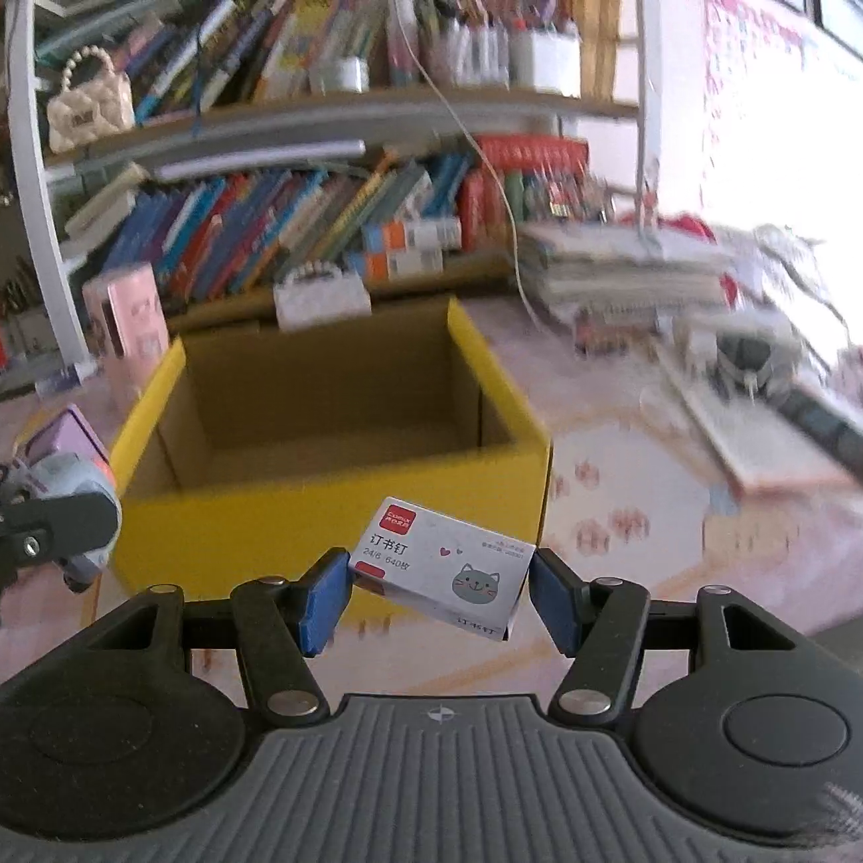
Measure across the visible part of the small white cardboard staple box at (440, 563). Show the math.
True size ≈ 2.8 cm
Edge pixels: (424, 613), (456, 519)
Size in the image = √((456 - 424)² + (613 - 519)²) = 99 px
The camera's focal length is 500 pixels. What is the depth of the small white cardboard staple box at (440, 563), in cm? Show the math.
Depth = focal length × true size / size in the image = 500 × 2.8 / 99 = 14.1 cm
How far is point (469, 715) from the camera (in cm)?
5.5
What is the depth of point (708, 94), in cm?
91.1
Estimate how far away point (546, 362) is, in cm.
56.5
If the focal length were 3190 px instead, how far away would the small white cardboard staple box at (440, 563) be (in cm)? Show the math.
Depth = focal length × true size / size in the image = 3190 × 2.8 / 99 = 90.2 cm
